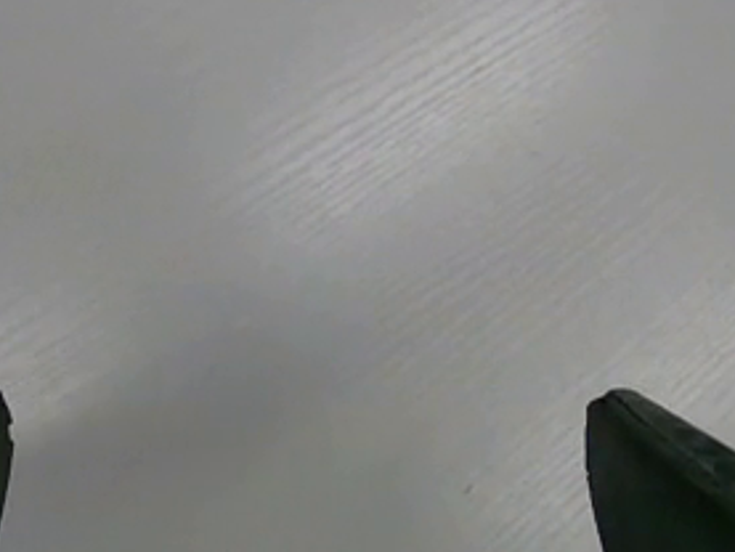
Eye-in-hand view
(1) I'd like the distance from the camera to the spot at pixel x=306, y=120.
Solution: 29.9 centimetres
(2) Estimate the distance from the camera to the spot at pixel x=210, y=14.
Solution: 29.6 centimetres
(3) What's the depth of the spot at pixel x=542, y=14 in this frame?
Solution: 32.4 centimetres
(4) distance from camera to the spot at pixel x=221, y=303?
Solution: 28.4 centimetres
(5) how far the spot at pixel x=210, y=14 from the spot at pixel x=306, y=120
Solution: 4.1 centimetres
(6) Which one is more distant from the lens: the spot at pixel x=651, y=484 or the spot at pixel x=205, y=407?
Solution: the spot at pixel x=205, y=407
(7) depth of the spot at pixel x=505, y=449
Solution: 29.9 centimetres
